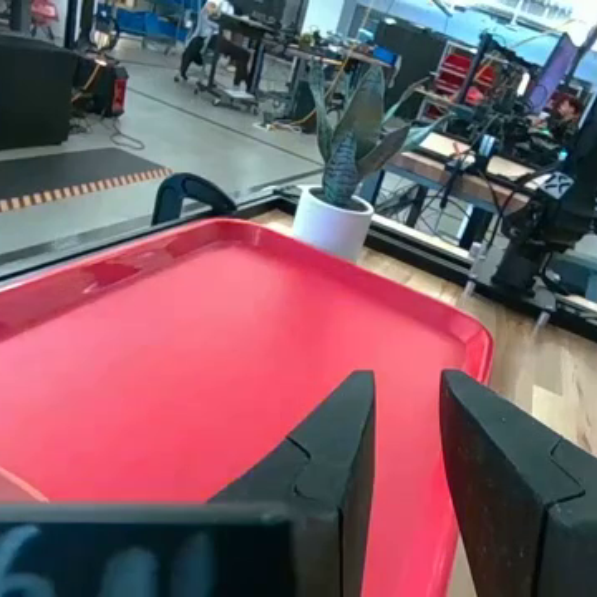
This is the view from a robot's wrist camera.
Query: Checking alignment with the tray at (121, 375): does the arm go left or right? Reply in plain English.
Result: Easy: left.
Query: Given the gripper's current pointing direction, how far ahead of the fingertips is the tray? Measure in cm. Reply in plain English.
Result: 23.7 centimeters more.
